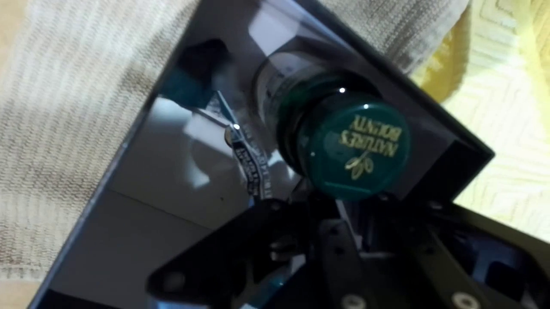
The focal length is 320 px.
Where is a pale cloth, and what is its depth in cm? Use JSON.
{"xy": [94, 45], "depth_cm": 18.3}
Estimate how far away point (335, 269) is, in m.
0.08
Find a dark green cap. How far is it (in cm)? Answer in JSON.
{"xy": [362, 172], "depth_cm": 11.6}
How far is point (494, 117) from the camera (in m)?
0.24
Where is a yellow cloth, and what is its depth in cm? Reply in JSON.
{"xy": [484, 75], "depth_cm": 22.7}
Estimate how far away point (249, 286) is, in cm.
10.5
